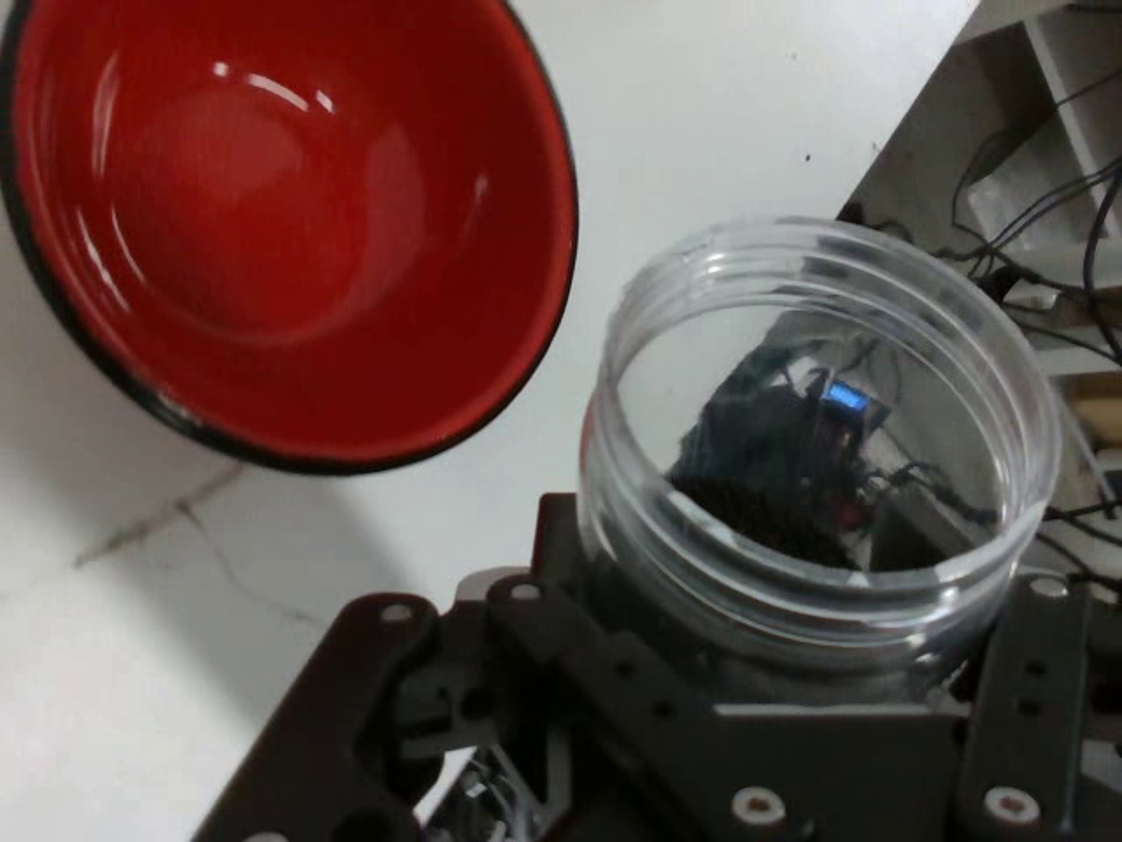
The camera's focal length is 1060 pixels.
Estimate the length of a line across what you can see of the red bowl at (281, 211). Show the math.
Real size ≈ 15.0 cm
Edge pixels: (14, 236), (575, 236)
Size in pixels = 575 - 14 = 561 px
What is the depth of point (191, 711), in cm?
31.4
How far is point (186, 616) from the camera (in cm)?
31.2
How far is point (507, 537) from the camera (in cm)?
37.6
